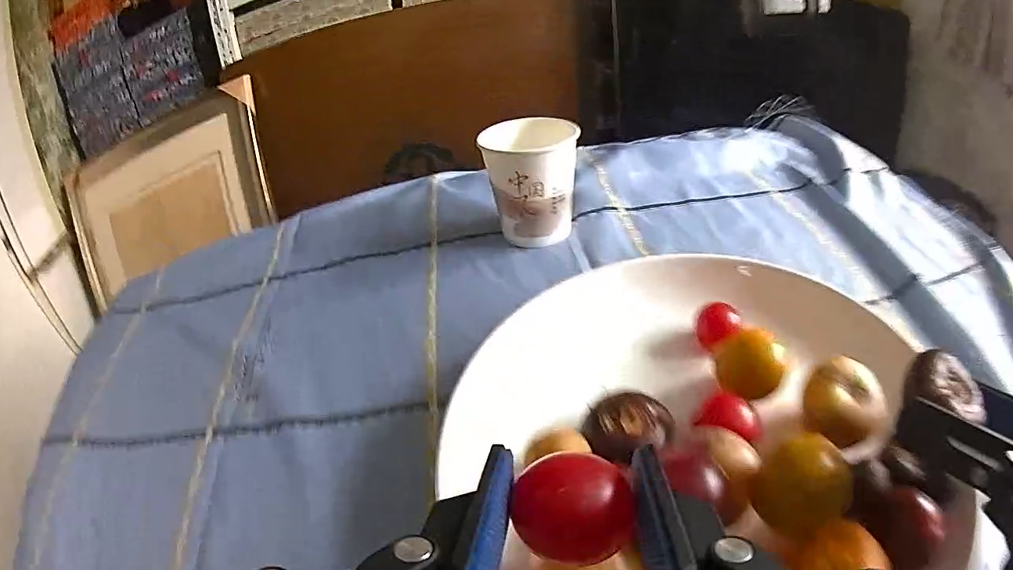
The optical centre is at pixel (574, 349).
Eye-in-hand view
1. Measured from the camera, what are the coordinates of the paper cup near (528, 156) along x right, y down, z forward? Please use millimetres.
(-29, -124, 306)
